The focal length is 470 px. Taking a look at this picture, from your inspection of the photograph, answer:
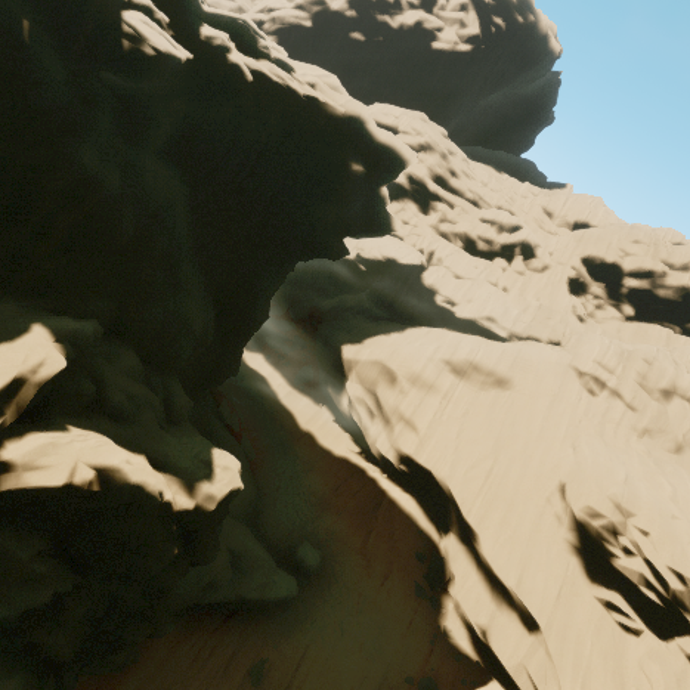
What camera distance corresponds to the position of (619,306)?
39528mm

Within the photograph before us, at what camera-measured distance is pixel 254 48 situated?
1819cm

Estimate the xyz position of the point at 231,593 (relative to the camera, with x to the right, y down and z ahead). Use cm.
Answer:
(-393, 870, 1792)

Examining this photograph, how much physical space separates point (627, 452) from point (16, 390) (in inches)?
1029

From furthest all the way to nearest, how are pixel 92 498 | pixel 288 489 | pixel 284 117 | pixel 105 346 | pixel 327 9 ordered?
pixel 327 9
pixel 288 489
pixel 284 117
pixel 105 346
pixel 92 498

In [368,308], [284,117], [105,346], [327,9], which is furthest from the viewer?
[327,9]

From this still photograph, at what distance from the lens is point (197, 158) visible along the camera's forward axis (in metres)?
19.1

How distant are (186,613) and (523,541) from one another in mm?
15046

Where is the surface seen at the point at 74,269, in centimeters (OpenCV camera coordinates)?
(-756, -219, 1378)

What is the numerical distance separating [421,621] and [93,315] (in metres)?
19.9

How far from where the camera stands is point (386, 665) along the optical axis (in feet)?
69.7

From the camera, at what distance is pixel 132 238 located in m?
15.3

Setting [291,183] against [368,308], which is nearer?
[291,183]

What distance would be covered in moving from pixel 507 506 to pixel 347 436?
12146mm

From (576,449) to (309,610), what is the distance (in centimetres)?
1515

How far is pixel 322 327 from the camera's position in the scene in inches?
1529

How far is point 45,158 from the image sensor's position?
40.2 ft

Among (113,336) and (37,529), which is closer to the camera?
(37,529)

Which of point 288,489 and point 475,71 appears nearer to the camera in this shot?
point 288,489

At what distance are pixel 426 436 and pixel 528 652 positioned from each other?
11.0 m

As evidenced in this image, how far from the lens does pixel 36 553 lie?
10.4m

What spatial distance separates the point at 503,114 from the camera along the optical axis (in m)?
74.1

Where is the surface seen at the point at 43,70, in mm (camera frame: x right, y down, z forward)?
(-7416, -6842, 11713)
